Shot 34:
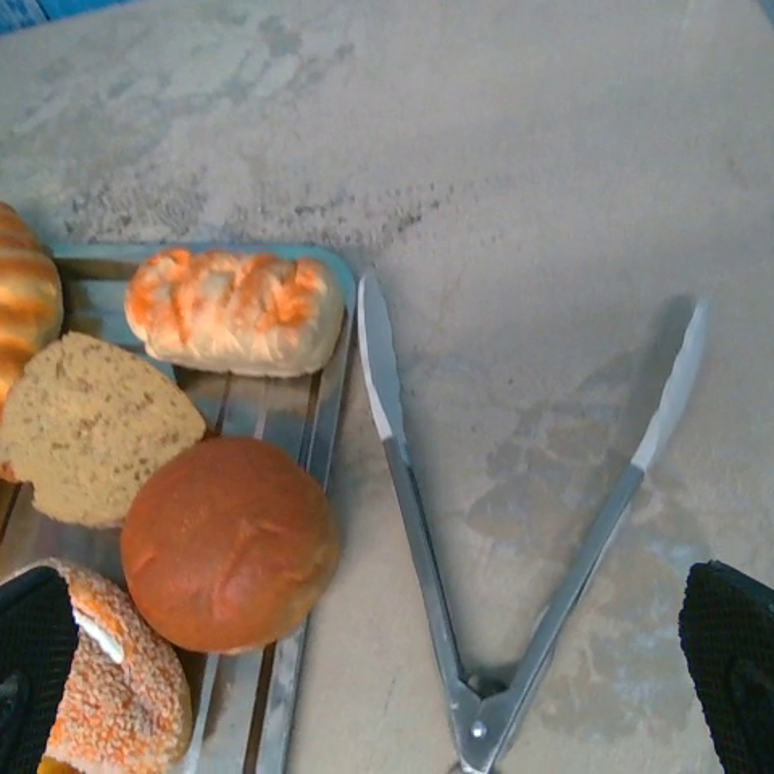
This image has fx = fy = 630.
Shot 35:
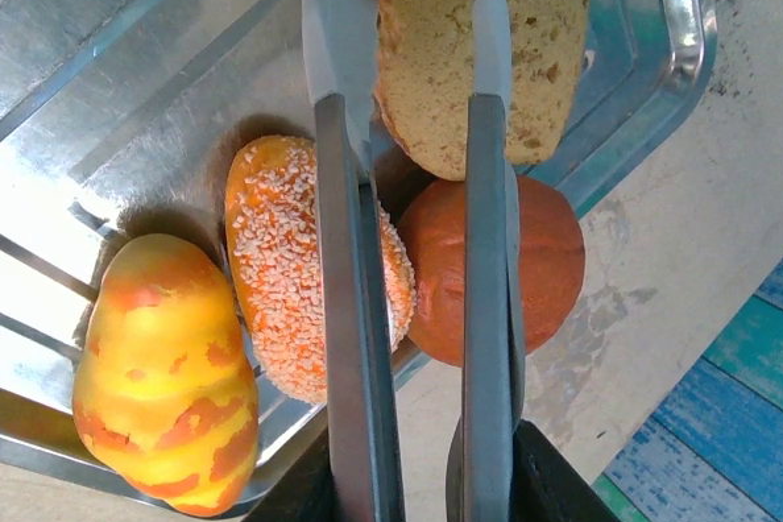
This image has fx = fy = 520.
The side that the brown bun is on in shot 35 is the right.
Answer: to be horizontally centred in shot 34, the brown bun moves right.
